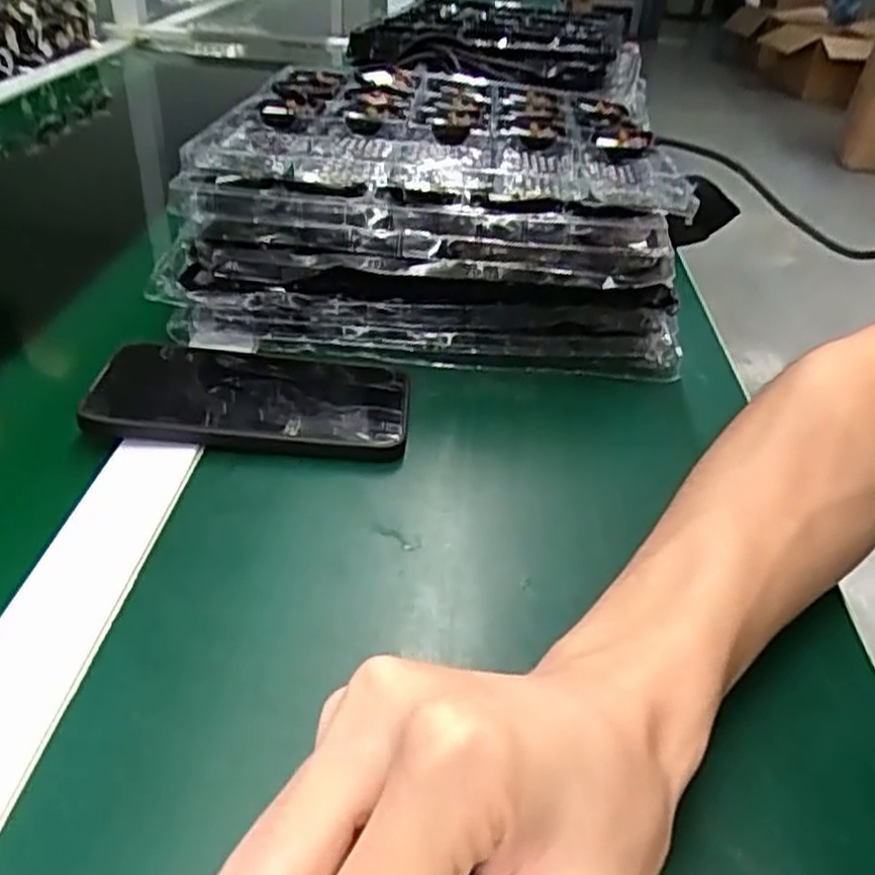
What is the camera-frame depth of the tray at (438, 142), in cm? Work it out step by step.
Edges: (178, 152), (698, 204)
Real size parallel to the image plane ≈ 36.1 cm
Size in the image = sqrt((698 - 178)^2 + (204 - 152)^2) = 523 px
Focal length ≈ 780 px
Depth = focal length * real size / size in the image = 780 * 36.1 / 523 = 53.8 cm
